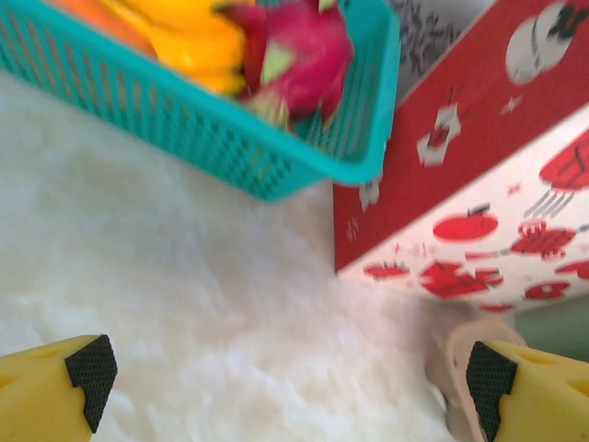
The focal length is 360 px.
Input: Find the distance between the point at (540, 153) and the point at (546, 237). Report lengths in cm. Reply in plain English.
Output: The direct distance between the point at (540, 153) and the point at (546, 237) works out to 8.8 cm.
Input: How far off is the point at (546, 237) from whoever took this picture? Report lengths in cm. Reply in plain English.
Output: The estimated depth of the point at (546, 237) from the camera is 24.1 cm.
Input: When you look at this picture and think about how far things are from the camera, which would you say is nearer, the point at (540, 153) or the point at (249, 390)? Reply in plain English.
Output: From the camera's viewpoint, the closer of the point at (540, 153) and the point at (249, 390) is the point at (540, 153).
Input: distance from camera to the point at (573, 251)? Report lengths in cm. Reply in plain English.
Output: The photo places the point at (573, 251) at a depth of 25.4 cm.
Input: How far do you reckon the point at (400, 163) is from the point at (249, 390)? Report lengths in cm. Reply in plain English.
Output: The distance separating the point at (400, 163) and the point at (249, 390) is roughly 19.2 cm.
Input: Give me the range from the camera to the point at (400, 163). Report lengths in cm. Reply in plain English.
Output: The point at (400, 163) sits 26.8 cm from the camera.
